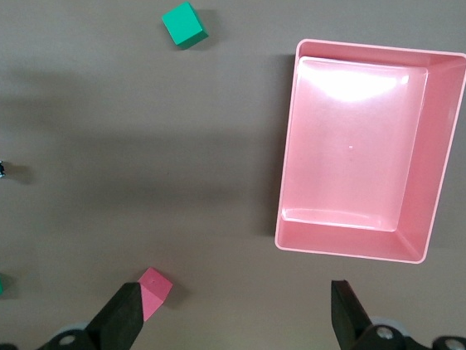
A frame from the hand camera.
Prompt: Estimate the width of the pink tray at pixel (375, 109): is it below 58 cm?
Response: yes

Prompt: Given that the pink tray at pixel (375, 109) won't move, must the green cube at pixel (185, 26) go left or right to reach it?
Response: right

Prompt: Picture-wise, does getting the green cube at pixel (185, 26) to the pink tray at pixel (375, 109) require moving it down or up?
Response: down

